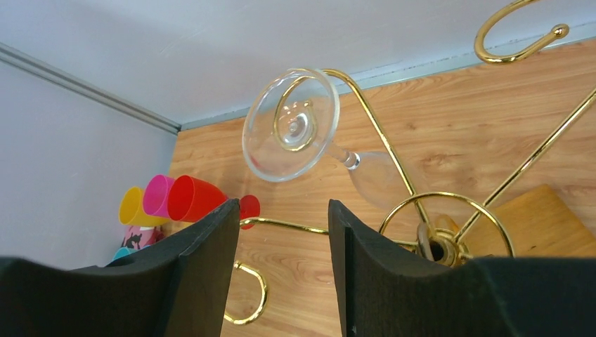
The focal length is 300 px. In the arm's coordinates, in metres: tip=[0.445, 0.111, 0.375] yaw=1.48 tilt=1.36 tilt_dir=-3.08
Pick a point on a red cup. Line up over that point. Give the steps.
Red cup: pixel (195, 196)
Going straight down, the gripper lands at: (439, 271)
Gap right in the image ≈ -0.328 m
Gap up in the image ≈ 0.126 m
Image right, in the arm's axes = (cos(yaw), sin(yaw)) = (cos(1.48), sin(1.48)) = (0.091, 0.996)
Image up, in the arm's axes = (-sin(yaw), cos(yaw)) = (-0.996, 0.091)
Move = gap right × image right + gap up × image up = -0.328 × (0.091, 0.996) + 0.126 × (-0.996, 0.091) = (-0.155, -0.315) m
New position = tip + move = (0.445, 0.111) + (-0.155, -0.315) = (0.290, -0.204) m
Length of the move = √((-0.155)² + (-0.315)²) = 0.351 m
Lined up to begin with (within 0.02 m)? 0.351 ≥ 0.02, so no
